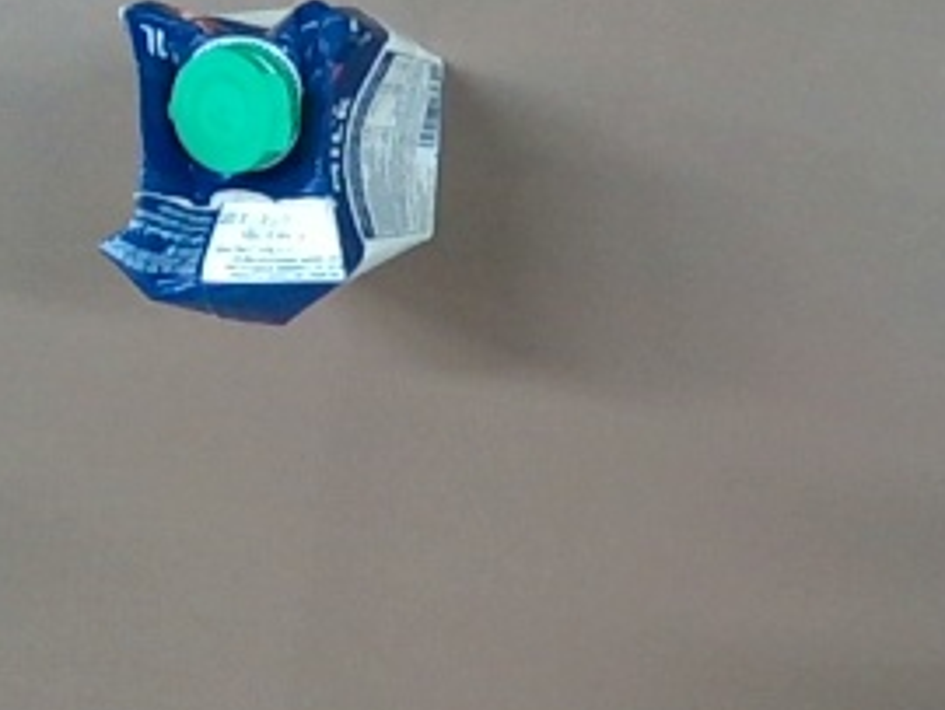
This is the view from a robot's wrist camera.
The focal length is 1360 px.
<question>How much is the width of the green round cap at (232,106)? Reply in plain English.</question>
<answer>From the image, the width of the green round cap at (232,106) is estimated at 1.3 inches.</answer>
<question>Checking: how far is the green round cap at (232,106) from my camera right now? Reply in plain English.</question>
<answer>The z-distance from the camera to the green round cap at (232,106) is 13.1 inches.</answer>
